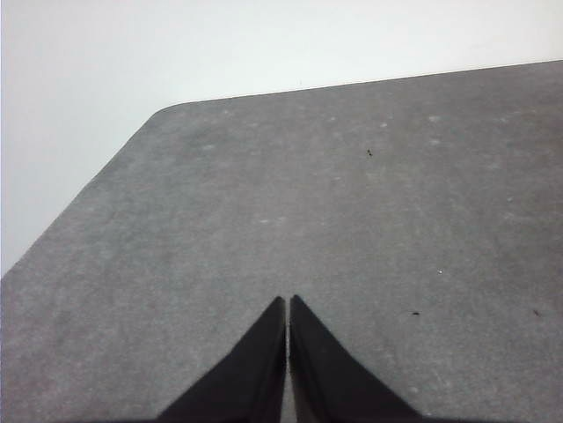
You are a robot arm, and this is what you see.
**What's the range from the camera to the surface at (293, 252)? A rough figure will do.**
About 33 centimeters.

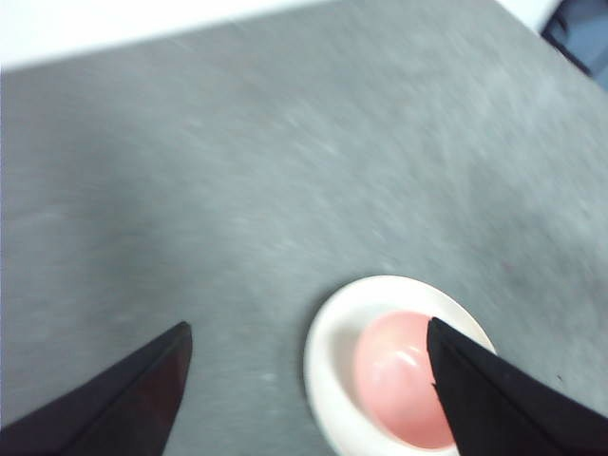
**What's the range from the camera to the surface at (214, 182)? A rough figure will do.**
About 52 centimeters.

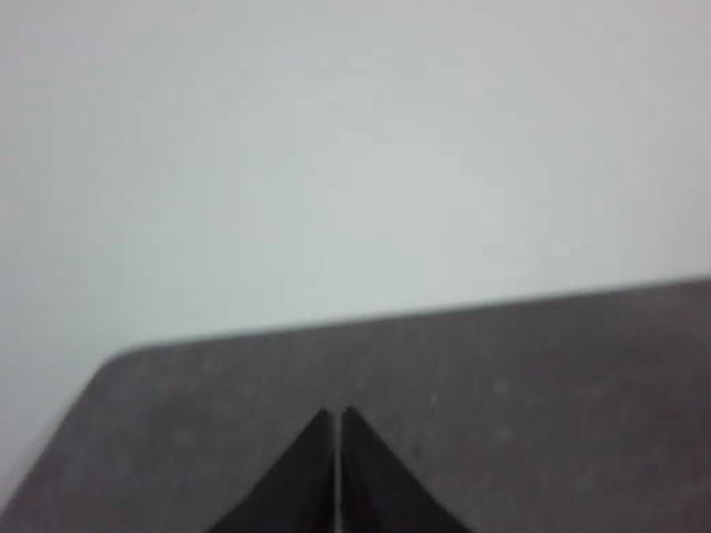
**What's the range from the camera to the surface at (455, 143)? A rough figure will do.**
About 71 centimeters.

